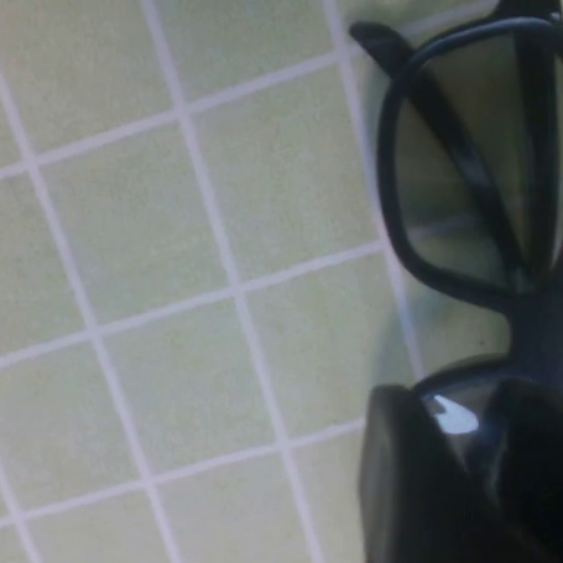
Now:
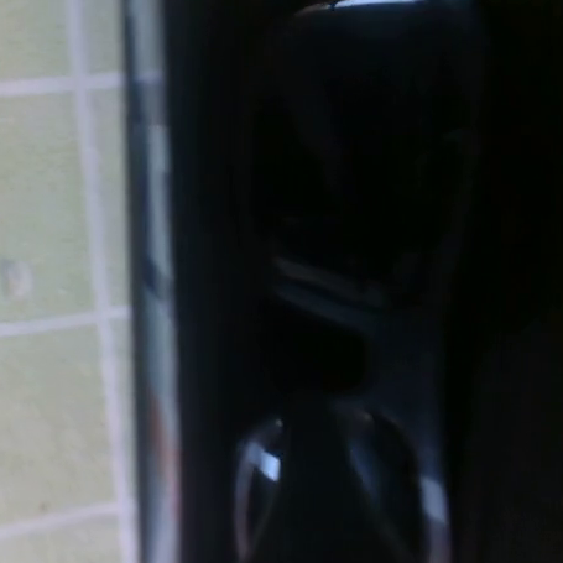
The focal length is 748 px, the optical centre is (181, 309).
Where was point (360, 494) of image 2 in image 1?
on the gripper
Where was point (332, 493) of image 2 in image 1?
on the gripper
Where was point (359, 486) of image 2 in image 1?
on the gripper
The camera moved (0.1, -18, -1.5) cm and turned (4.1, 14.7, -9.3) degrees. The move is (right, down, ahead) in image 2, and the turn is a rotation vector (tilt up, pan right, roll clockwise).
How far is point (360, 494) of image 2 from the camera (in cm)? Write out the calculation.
Match in image 1: it moves with the camera, so can't triangulate
Estimated depth ≈ 7.6 cm
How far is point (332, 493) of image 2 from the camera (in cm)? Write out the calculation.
Match in image 1: it moves with the camera, so can't triangulate
Estimated depth ≈ 7.5 cm
